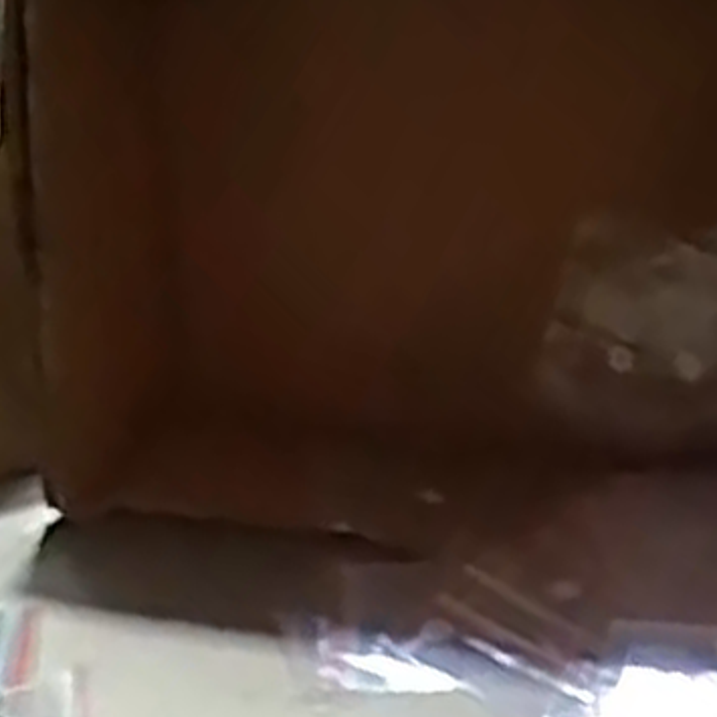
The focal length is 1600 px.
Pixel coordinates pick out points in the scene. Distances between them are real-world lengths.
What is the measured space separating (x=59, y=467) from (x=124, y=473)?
24 millimetres

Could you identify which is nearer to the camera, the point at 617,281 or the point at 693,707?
the point at 693,707

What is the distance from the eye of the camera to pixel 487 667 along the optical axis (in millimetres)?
484

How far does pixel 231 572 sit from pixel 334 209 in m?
0.163

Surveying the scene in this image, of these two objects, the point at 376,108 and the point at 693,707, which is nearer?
the point at 693,707

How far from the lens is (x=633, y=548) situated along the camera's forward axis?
537 mm

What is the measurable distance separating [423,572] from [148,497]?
10.9cm

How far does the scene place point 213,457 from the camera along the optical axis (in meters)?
0.583

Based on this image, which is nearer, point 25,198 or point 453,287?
point 25,198

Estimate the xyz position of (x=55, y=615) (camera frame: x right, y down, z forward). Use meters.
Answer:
(-0.099, 0.085, 0.530)

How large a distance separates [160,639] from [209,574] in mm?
40

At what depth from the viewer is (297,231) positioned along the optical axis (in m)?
0.646

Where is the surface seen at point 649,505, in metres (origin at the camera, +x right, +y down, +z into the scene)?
(0.105, 0.053, 0.567)

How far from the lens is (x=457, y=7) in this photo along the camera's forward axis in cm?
53.4

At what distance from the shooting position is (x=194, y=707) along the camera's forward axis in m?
0.469

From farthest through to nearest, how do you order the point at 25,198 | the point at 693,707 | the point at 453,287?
the point at 453,287 → the point at 25,198 → the point at 693,707

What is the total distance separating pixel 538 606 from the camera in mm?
509

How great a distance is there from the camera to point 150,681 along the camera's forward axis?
0.481 meters

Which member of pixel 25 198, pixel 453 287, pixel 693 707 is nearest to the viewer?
pixel 693 707

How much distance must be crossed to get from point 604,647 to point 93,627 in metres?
0.163

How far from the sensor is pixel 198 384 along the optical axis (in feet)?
1.987

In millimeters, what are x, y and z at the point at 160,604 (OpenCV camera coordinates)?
(-65, 82, 531)

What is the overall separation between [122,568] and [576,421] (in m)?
0.184
